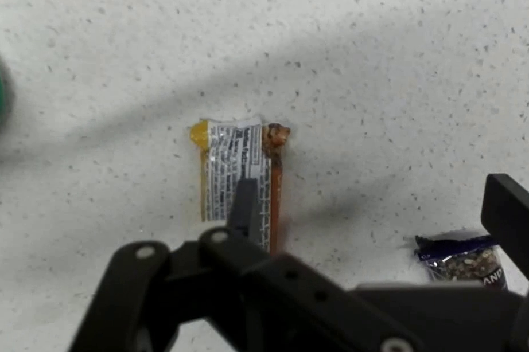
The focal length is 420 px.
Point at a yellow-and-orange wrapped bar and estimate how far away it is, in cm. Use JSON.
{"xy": [231, 157], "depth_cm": 20.0}
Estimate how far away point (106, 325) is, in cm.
8.1
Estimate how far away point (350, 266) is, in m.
0.249
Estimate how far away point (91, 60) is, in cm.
20.7
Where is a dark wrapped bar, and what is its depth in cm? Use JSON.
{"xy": [461, 263], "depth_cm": 23.0}
